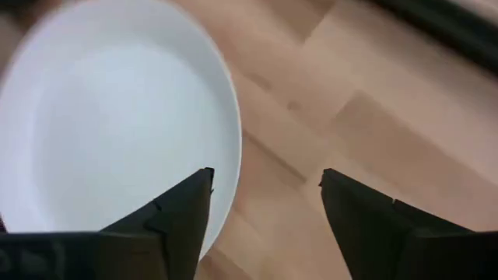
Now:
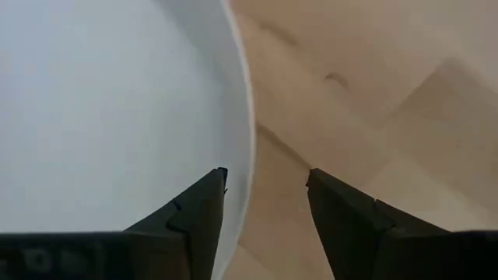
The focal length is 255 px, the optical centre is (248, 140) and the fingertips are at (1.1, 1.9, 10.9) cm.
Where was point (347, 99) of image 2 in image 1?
[301, 116]
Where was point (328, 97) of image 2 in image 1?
[290, 116]
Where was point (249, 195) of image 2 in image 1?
[236, 185]
